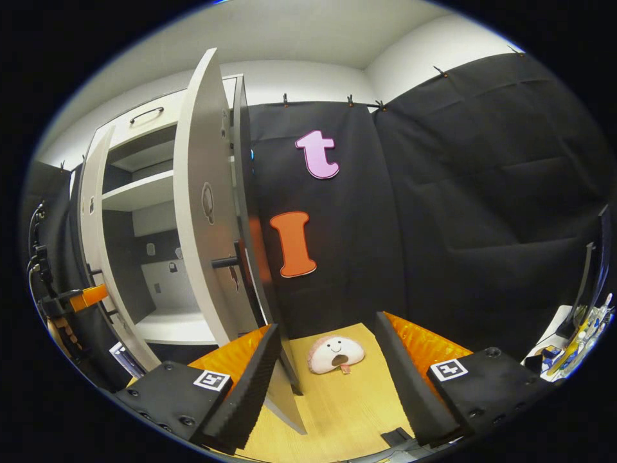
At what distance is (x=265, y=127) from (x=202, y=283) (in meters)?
0.940

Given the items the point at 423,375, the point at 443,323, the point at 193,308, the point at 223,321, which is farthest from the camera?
the point at 443,323

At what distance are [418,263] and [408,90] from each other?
1.133m

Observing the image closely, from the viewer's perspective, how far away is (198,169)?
0.570 feet

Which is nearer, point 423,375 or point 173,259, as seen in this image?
point 423,375

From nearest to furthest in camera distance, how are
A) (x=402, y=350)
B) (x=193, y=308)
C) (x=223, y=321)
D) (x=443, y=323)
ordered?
1. (x=402, y=350)
2. (x=223, y=321)
3. (x=193, y=308)
4. (x=443, y=323)

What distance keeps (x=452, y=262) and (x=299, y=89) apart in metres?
1.392

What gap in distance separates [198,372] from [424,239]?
1.003 m

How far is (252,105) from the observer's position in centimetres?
85.8

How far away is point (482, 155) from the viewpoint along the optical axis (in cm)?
55.6

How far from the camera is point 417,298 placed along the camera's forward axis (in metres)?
0.891

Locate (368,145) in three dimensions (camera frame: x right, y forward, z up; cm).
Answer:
(31.5, 98.5, 52.7)

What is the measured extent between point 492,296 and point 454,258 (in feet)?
0.880

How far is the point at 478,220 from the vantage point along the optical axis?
616 millimetres

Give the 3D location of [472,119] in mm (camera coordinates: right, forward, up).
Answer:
(698, 543, 569)

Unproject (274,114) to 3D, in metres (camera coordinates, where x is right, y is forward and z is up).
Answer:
(-0.181, 0.876, 0.673)

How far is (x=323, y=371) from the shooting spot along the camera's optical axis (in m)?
0.519

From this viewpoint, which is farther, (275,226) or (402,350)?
(275,226)

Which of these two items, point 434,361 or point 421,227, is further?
point 421,227

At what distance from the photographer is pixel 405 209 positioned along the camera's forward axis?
3.121 feet

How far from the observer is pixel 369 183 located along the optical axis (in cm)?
95.6

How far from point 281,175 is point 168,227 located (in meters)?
0.515

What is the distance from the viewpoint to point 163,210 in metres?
0.594
